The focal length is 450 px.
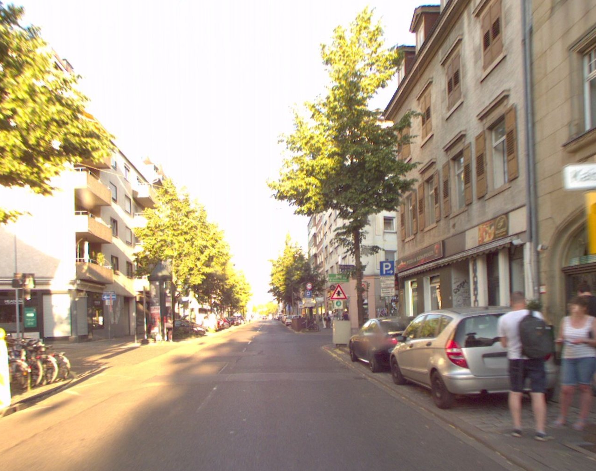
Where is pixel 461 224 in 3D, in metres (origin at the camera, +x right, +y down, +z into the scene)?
(5.87, -0.27, 17.24)

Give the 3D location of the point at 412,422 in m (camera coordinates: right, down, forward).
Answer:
(1.63, 2.66, 6.28)

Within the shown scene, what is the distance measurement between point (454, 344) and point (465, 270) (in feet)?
38.5

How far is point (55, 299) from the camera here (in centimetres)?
2666

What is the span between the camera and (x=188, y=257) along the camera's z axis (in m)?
32.6

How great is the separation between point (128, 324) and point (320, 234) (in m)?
30.5

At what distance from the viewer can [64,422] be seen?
6.26m

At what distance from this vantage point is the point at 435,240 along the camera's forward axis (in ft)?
64.8

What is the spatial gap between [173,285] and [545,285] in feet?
86.7

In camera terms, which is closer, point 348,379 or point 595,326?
point 595,326

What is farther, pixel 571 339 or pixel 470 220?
pixel 470 220

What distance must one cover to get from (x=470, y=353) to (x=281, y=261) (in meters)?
61.7

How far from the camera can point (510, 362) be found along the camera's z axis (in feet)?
18.3

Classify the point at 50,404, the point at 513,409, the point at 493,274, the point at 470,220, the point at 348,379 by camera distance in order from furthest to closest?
the point at 470,220, the point at 493,274, the point at 348,379, the point at 50,404, the point at 513,409

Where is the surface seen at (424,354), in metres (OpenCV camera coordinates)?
(2.16, 2.05, 7.76)

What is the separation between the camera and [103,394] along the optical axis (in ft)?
29.8

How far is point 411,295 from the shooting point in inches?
927

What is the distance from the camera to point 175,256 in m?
33.8

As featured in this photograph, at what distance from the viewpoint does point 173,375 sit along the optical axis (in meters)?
11.3

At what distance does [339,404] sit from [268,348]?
13.6 metres

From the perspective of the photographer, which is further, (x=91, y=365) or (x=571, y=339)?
(x=91, y=365)

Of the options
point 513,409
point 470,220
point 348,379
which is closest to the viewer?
point 513,409

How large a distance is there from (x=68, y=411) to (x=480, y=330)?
22.6 ft
